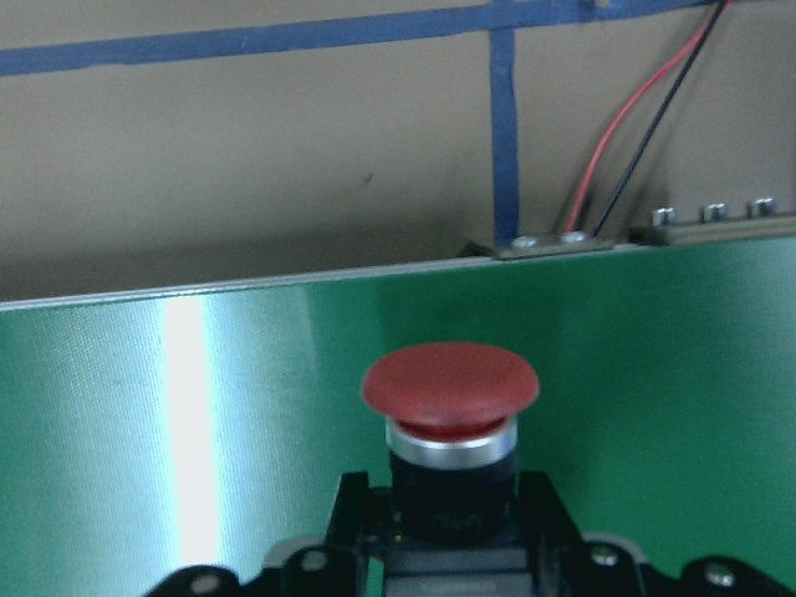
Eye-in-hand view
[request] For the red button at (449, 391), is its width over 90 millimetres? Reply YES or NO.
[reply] NO
